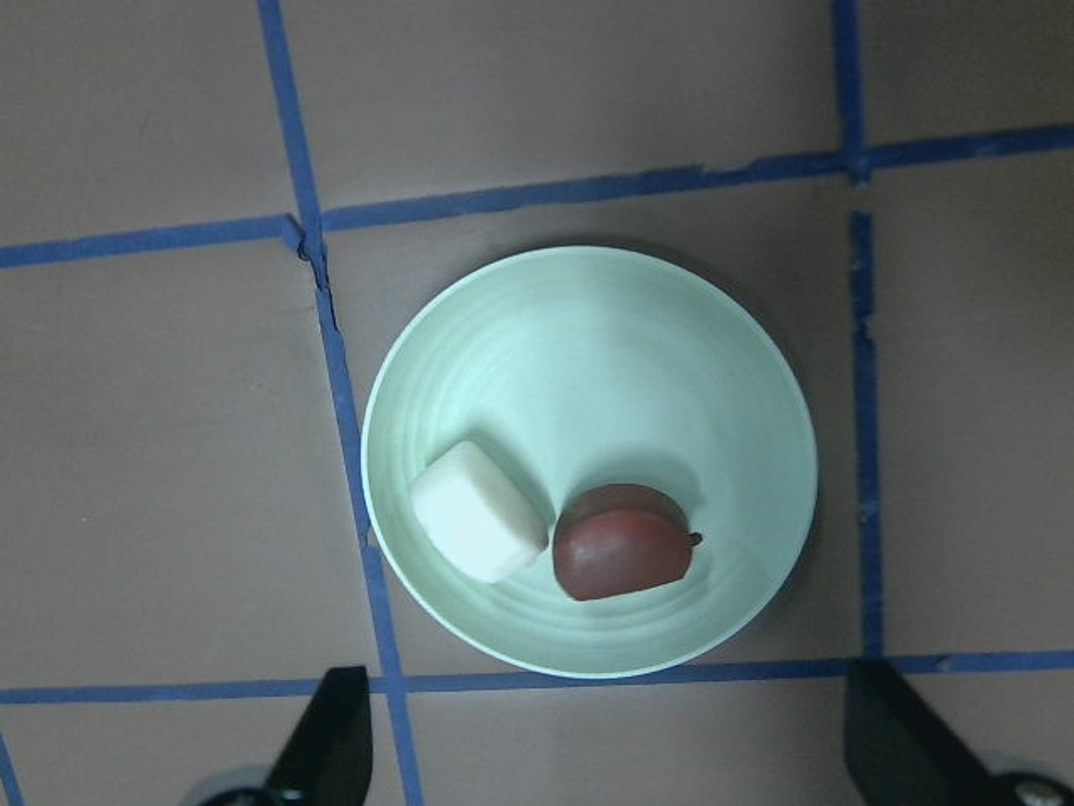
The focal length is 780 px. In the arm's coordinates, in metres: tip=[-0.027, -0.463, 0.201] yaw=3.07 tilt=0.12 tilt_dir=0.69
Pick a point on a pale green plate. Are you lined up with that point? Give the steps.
Pale green plate: at (594, 365)
Where the gripper would land: (609, 442)
Gap right in the image ≈ -0.007 m
Gap up in the image ≈ 0.037 m
Image right, in the arm's axes = (cos(yaw), sin(yaw)) = (cos(3.07), sin(3.07)) = (-0.997, 0.072)
Image up, in the arm's axes = (-sin(yaw), cos(yaw)) = (-0.072, -0.997)
Move = gap right * image right + gap up * image up = -0.007 * (-0.997, 0.072) + 0.037 * (-0.072, -0.997) = (0.004, -0.037) m
New position = tip + move = (-0.027, -0.463) + (0.004, -0.037) = (-0.023, -0.500) m
Length of the move = sqrt(0.004^2 + (-0.037)^2) = 0.037 m
Lined up (within 0.02 m)? 0.037 >= 0.02, so no
